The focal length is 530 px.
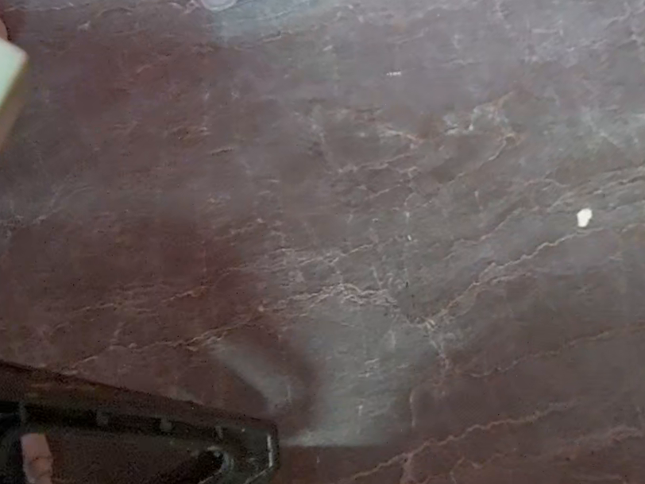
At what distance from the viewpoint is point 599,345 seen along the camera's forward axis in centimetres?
16.6

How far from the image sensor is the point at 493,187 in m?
0.201

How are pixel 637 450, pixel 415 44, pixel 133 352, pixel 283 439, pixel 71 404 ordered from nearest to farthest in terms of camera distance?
pixel 71 404
pixel 637 450
pixel 283 439
pixel 133 352
pixel 415 44

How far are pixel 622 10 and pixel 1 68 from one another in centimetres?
22.0

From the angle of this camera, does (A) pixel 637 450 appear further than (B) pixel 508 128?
No

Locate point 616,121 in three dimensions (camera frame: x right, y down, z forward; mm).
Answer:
(117, -46, 200)

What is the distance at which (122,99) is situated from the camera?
261 millimetres

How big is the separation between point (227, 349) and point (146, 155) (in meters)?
0.089

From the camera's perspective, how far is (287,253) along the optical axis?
8.32 inches

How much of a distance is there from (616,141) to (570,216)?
3.7 centimetres

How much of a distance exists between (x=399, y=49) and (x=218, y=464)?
0.560 feet

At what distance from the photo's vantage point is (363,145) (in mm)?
223

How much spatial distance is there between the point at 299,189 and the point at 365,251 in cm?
3.7

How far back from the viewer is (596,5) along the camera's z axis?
0.737 feet

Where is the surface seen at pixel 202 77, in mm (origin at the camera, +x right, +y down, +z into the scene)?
(-47, -64, 257)

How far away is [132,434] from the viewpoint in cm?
13.6

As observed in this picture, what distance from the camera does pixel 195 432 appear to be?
0.146m

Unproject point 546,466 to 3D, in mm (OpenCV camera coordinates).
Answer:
(71, 67, 155)

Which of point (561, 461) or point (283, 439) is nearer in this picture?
point (561, 461)

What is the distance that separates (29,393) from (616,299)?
16.8 centimetres

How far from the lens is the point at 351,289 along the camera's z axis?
19.8cm

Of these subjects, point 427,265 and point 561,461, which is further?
point 427,265

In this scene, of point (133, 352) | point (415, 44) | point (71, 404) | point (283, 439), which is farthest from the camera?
point (415, 44)
